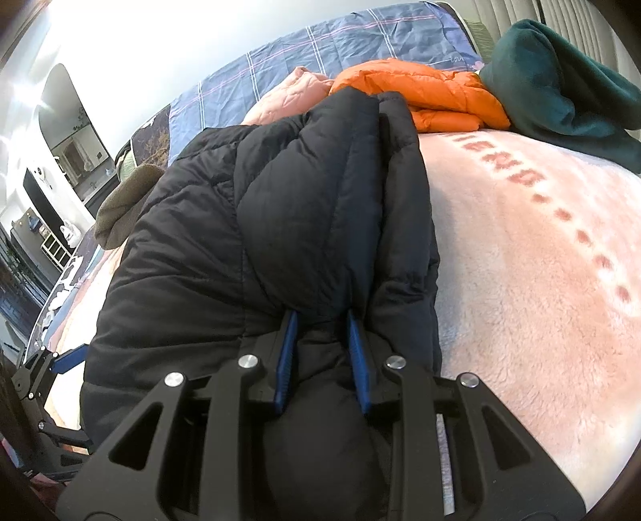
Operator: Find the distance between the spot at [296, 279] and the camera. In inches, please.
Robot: 4
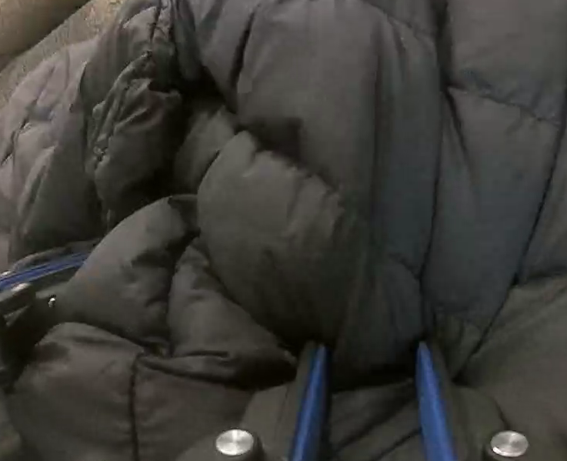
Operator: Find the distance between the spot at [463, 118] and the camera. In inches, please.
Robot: 4
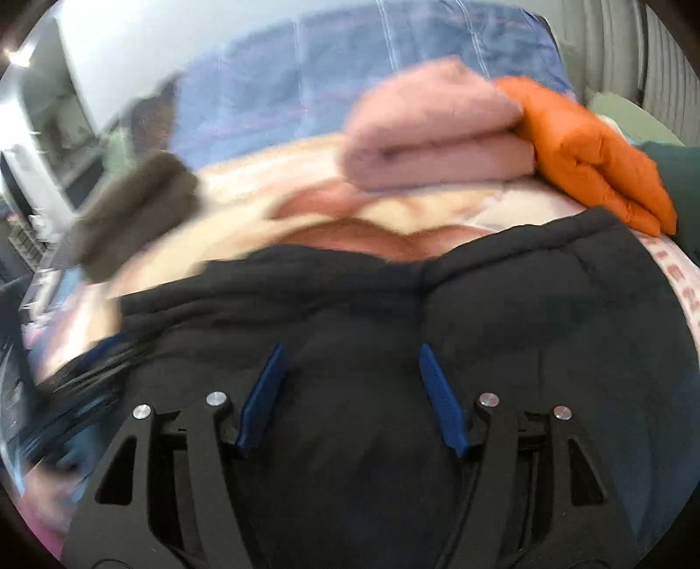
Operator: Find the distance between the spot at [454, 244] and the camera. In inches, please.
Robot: 8
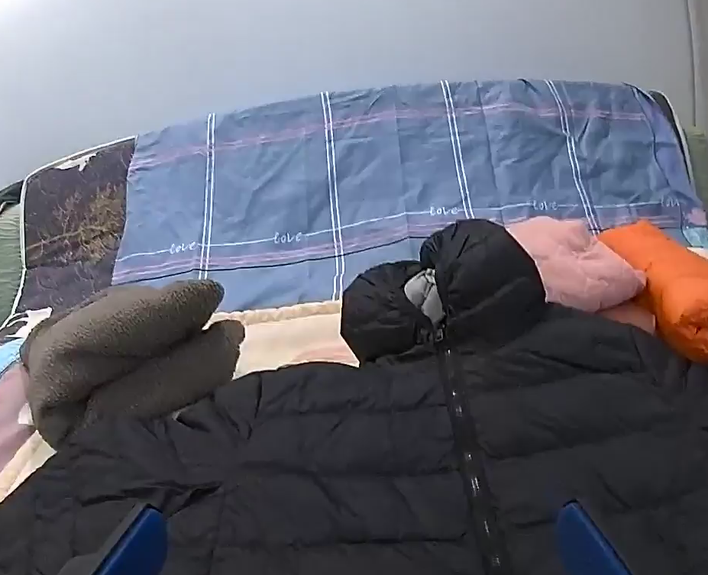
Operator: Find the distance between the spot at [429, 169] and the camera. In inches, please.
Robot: 45
